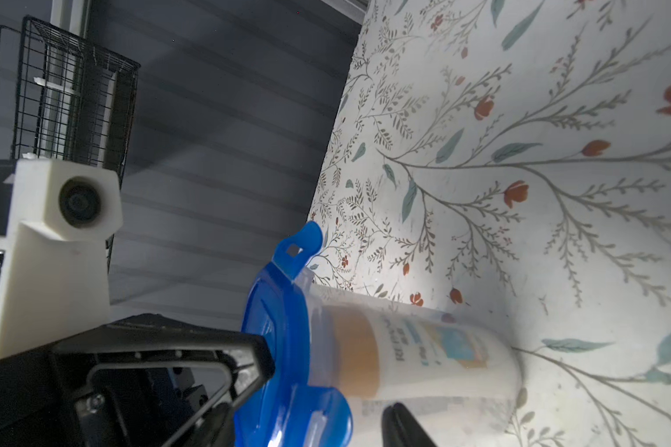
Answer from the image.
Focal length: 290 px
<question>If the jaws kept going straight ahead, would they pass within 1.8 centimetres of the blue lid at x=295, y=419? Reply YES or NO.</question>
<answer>YES</answer>
